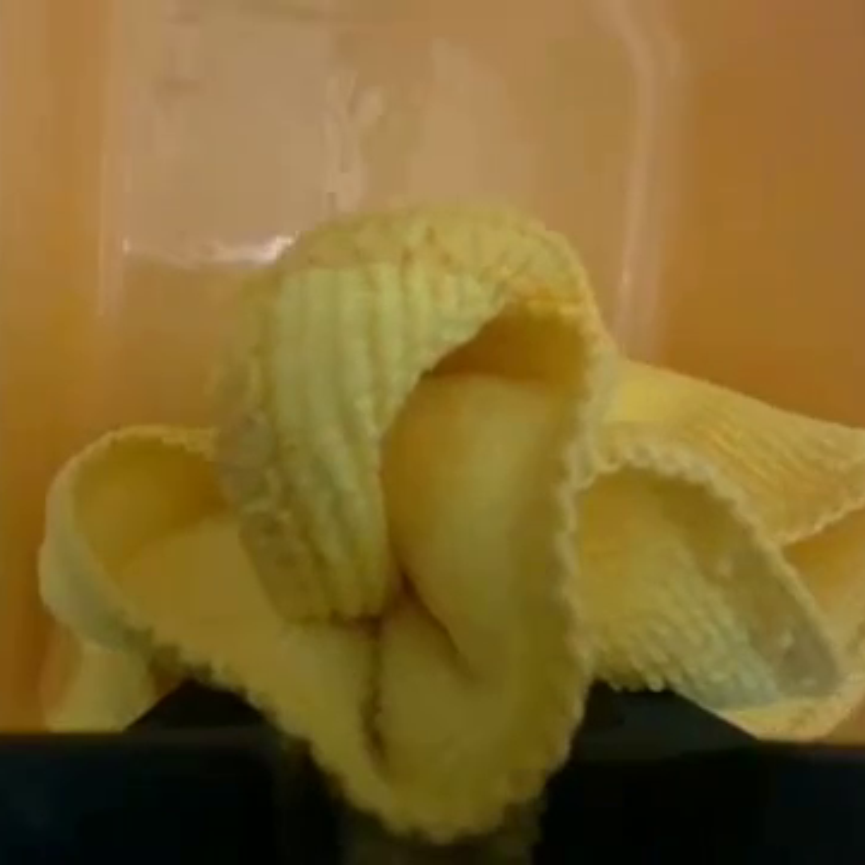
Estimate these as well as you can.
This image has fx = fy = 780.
To avoid the orange bin at <205, 116>, the gripper should sidestep right.
Relative to the yellow towel at <484, 517>, the orange bin at <205, 116> is on the left in the image.
Distance to the camera of the yellow towel at <484, 517>, compared with the orange bin at <205, 116>: closer.
